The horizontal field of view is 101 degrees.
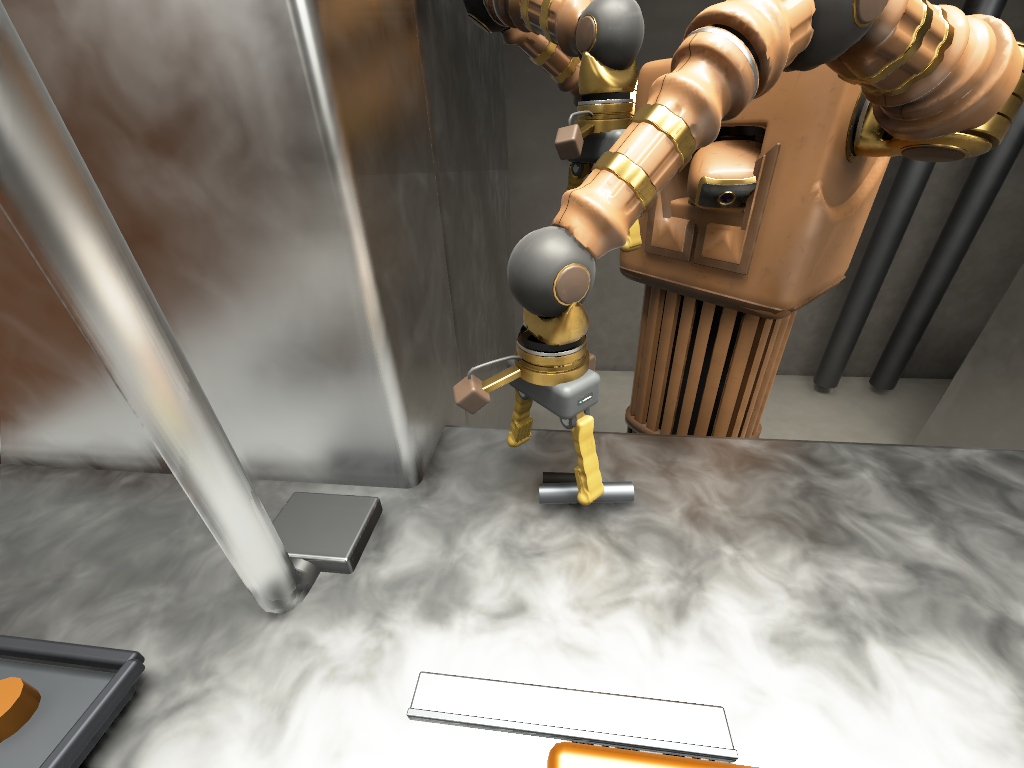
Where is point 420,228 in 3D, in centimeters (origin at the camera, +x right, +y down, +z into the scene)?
(-10.1, -17.2, 46.7)

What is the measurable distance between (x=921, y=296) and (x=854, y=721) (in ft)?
7.105

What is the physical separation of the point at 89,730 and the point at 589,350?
2155 millimetres

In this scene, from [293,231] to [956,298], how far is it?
2713mm

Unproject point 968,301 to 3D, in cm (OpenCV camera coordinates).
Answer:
(207.2, -37.4, 191.5)

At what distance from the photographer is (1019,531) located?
40.7 cm

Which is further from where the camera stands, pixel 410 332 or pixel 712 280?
pixel 712 280

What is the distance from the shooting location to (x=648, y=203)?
32.7 cm

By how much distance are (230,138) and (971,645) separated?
67.6 cm

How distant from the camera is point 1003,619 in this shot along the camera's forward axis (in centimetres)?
34.0

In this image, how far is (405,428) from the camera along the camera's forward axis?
17.61 inches

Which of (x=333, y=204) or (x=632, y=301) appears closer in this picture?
(x=333, y=204)

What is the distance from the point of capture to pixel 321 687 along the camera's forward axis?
319mm

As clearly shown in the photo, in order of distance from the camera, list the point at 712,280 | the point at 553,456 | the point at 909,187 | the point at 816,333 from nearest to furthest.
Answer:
the point at 553,456, the point at 712,280, the point at 909,187, the point at 816,333

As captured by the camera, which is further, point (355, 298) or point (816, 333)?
point (816, 333)

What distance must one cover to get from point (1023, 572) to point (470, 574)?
49.0 centimetres

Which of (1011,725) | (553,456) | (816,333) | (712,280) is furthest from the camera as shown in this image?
(816,333)

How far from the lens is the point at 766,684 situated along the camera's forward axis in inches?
12.15

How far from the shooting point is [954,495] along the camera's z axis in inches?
17.59

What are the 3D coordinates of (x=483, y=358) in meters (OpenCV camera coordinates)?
(-0.068, -0.061, 1.007)

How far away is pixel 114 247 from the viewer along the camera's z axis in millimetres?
211

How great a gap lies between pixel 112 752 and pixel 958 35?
2.929ft

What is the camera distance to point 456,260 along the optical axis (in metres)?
0.737
